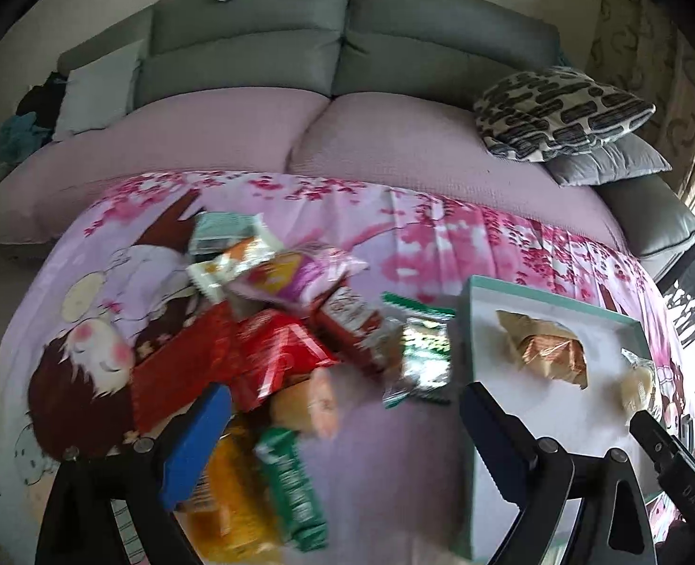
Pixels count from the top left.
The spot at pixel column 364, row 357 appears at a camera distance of 8 in.
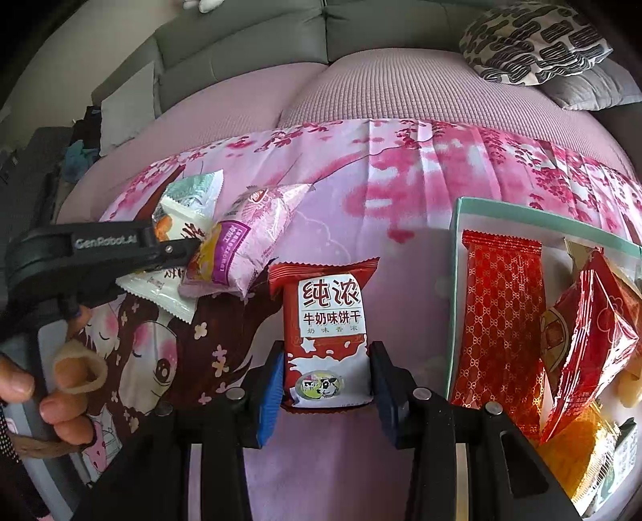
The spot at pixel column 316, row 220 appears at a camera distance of 7 in.
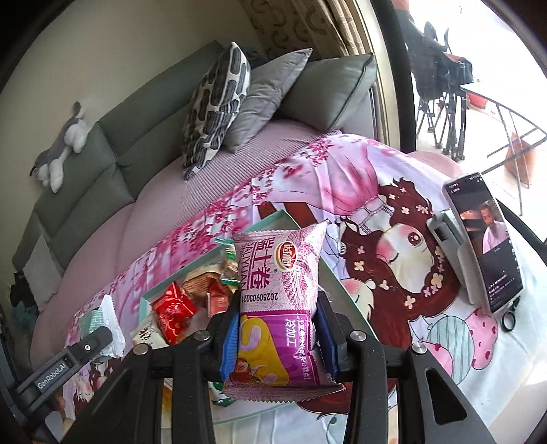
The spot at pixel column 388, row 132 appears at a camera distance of 32 in.
